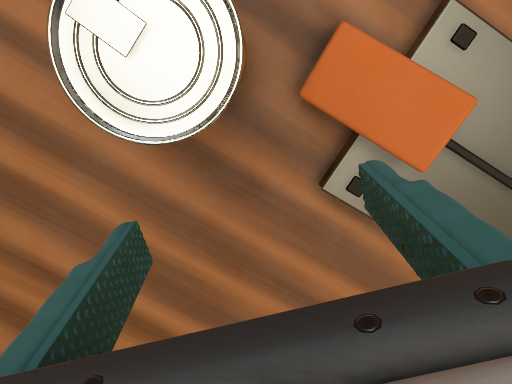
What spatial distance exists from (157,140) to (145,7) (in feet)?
0.149

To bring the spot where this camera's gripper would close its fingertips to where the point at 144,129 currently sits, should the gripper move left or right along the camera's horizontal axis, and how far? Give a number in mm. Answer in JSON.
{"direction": "left", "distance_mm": 40}

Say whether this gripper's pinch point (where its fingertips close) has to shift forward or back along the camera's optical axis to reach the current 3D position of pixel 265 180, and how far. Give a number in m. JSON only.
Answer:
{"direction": "forward", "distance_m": 0.088}

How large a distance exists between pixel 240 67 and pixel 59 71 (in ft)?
0.209

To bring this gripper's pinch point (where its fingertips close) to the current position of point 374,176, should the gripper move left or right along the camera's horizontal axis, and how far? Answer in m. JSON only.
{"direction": "right", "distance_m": 0.051}

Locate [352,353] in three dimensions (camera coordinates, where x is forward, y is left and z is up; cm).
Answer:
(6.0, -1.5, -2.5)

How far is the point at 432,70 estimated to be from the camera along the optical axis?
0.780 feet

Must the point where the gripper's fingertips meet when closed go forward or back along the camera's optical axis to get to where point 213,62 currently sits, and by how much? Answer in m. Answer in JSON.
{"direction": "back", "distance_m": 0.048}

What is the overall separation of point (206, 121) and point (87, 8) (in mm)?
54

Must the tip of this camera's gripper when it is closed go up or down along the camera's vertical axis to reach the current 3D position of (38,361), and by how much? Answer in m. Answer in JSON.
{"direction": "down", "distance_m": 0.033}

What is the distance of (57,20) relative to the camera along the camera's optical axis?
13.2cm

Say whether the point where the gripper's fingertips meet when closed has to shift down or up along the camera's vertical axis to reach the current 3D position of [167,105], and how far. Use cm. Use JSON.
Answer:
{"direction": "up", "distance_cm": 4.3}

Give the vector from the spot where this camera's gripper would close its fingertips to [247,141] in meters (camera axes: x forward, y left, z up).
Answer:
(0.078, 0.004, 0.046)

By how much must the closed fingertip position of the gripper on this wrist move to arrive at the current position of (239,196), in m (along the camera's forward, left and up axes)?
(0.091, 0.010, 0.008)

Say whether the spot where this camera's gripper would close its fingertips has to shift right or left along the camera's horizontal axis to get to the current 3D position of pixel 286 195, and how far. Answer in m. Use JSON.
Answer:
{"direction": "right", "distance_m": 0.024}

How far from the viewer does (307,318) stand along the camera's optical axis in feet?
0.231

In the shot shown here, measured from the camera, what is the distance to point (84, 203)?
0.277 meters

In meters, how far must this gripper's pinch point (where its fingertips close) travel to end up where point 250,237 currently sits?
0.104

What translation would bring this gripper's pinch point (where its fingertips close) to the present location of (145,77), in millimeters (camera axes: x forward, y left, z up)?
(-47, 38, 52)

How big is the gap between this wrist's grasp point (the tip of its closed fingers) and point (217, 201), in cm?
9.6
